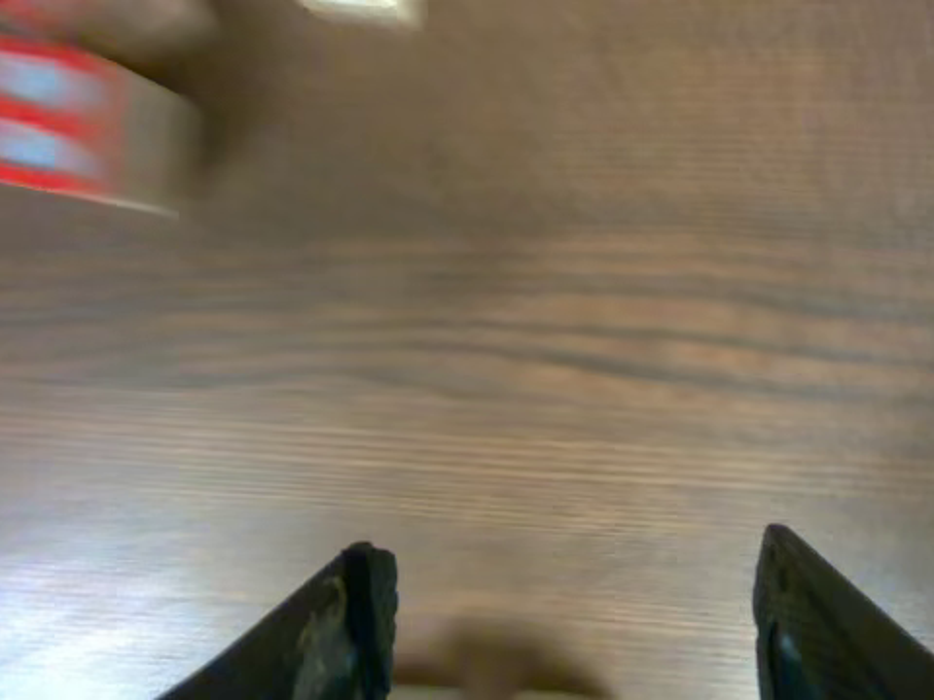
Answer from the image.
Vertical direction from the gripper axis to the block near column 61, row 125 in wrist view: Up.
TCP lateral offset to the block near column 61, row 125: 10.8 centimetres to the left.
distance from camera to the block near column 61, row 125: 13.8 centimetres.
